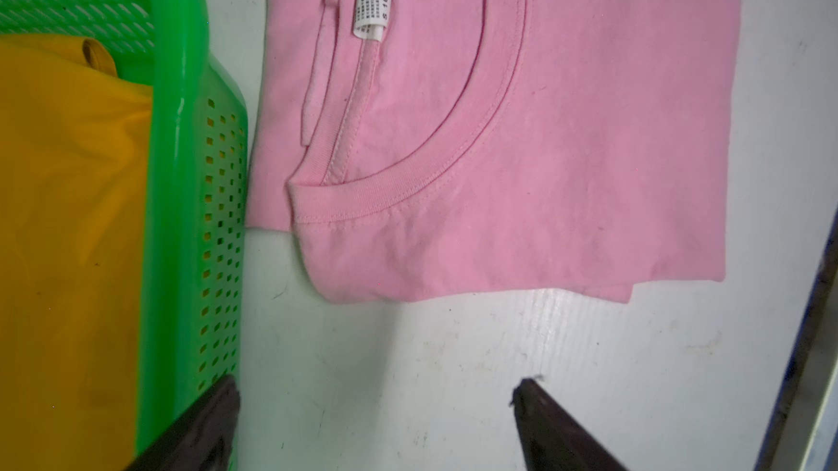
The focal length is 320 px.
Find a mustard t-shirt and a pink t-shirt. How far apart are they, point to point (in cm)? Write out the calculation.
Mustard t-shirt: at (36, 129), depth ≈ 16.5 cm
Pink t-shirt: at (501, 149), depth ≈ 16.2 cm
Offset across the image ≈ 23.6 cm
Depth offset = 16.5 − 16.2 = 0.3 cm
Distance = √(offset across the image² + depth offset²) = √(23.6² + 0.3²) = 23.6 cm
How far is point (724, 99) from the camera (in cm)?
15.2
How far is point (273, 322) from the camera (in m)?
0.185
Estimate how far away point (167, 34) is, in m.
0.092
